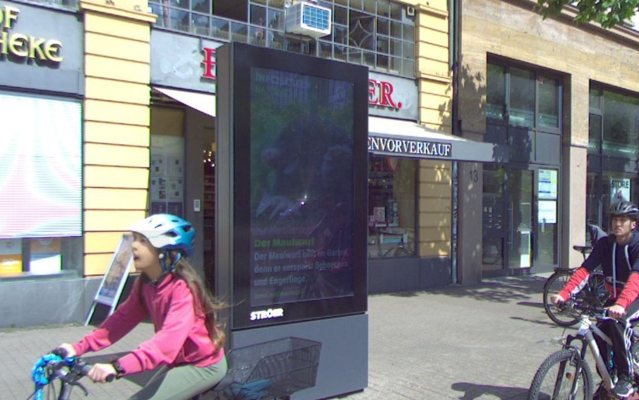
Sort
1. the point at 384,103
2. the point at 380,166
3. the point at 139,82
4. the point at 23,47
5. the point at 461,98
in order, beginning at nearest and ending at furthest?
the point at 23,47
the point at 139,82
the point at 384,103
the point at 461,98
the point at 380,166

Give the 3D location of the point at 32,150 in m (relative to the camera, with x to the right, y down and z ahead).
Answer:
(-3.45, -0.57, 8.10)

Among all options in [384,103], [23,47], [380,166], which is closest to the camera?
[23,47]

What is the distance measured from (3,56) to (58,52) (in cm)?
60

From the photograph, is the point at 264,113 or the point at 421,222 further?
the point at 421,222

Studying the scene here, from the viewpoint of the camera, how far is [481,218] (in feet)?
40.7

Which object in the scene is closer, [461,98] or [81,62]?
[81,62]

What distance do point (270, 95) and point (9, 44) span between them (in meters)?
4.57

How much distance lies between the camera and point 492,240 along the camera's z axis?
15.4m

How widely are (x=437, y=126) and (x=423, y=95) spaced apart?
25.0 inches

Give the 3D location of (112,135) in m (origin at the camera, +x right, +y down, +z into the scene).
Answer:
(-2.64, -0.79, 8.54)

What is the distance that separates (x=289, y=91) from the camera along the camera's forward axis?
4.85m

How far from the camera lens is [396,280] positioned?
11220 mm

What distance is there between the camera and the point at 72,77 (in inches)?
326

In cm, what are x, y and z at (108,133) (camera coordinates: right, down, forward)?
(-269, -82, 850)

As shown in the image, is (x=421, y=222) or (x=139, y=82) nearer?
(x=139, y=82)

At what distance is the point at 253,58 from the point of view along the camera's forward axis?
446 cm

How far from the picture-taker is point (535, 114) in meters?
13.9

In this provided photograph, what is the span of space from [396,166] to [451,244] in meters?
1.91

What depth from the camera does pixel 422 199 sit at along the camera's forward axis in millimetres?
11686

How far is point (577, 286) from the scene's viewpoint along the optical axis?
4412 mm

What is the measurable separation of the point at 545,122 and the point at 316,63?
422 inches

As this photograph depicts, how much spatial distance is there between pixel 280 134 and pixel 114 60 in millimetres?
4632
